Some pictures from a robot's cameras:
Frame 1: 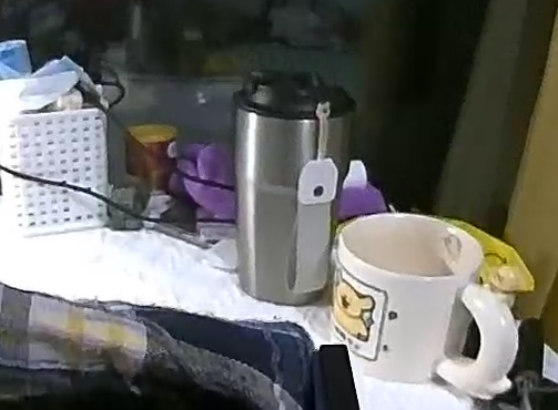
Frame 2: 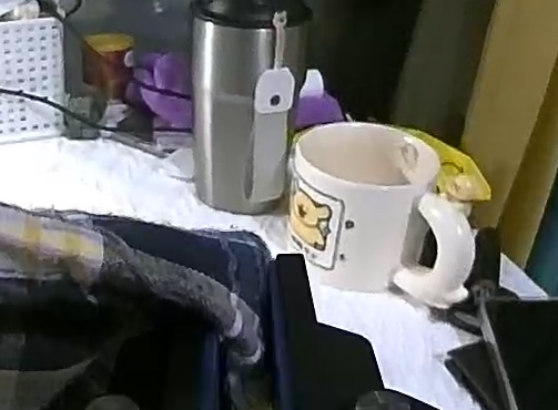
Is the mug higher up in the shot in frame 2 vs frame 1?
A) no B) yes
B
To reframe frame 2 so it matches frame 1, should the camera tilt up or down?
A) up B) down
A
